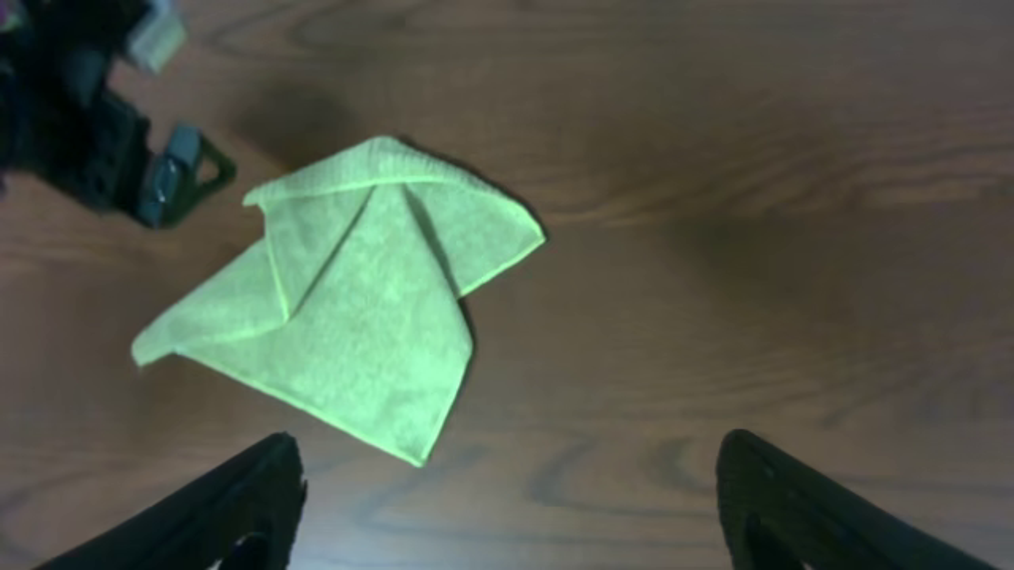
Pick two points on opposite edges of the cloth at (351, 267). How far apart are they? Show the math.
True size ≈ 23.5 cm
Endpoints: (282, 397), (414, 151)
Apparent size = √((414 − 282)² + (397 − 151)²) = 279 px
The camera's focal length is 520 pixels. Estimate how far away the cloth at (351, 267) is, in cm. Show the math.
Distance = focal length × true size ÷ apparent size = 520 × 23.5 ÷ 279 = 43.8 cm
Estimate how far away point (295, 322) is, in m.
0.440
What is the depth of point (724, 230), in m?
0.443
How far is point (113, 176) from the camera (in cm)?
28.9
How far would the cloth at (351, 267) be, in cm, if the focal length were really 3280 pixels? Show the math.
Distance = focal length × true size ÷ apparent size = 3280 × 23.5 ÷ 279 = 276.3 cm
